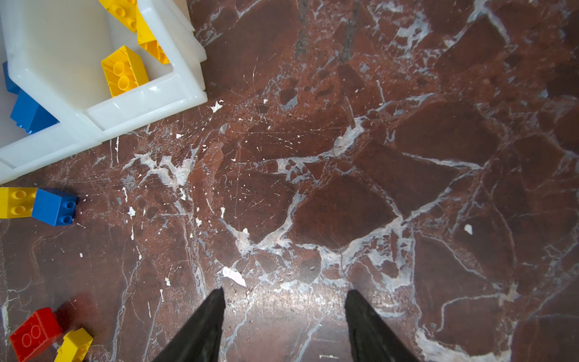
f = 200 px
Suppose the picture were reflected as in a mirror. Where would the gripper sit relative to the blue brick at pixel column 55, row 202, left or right?

left

To slide the yellow brick at pixel column 73, row 350 away from the centre of the photo, which side of it should I push, right or left?

right

If the items were numbered upward starting from the bottom of the picture, which of the yellow lego at pixel column 125, row 74 or the yellow brick at pixel column 73, row 350 gets the smaller number?

the yellow brick

Scanning the camera image from right to left, does the small red lego at pixel column 43, row 328 show up later than the gripper?

yes

